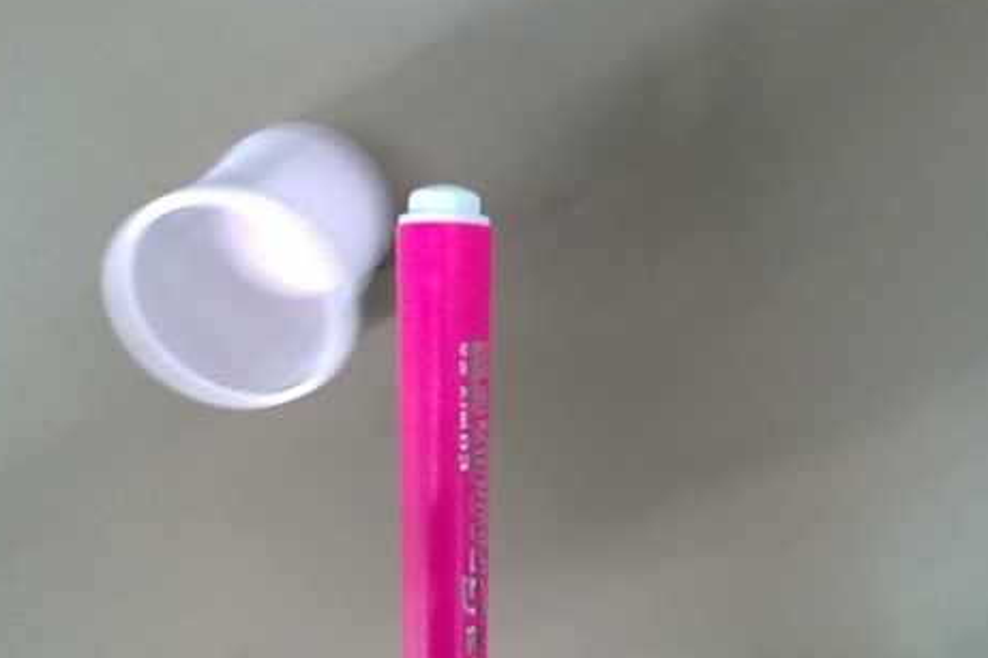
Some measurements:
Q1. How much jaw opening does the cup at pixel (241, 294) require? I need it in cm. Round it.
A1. about 9 centimetres

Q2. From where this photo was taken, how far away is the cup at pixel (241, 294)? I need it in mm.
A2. about 376 millimetres

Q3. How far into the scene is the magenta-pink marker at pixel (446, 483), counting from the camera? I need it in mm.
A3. about 132 millimetres

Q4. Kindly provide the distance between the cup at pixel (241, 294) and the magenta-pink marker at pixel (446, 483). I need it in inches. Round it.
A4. about 11 inches

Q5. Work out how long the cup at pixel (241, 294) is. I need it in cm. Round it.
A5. about 13 centimetres

